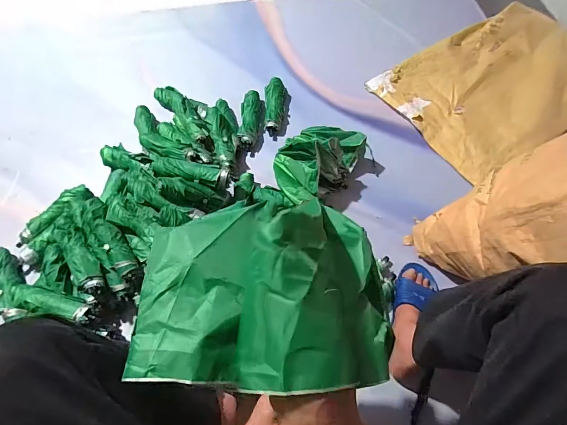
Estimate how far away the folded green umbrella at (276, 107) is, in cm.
113.0
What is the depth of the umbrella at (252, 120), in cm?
111.7
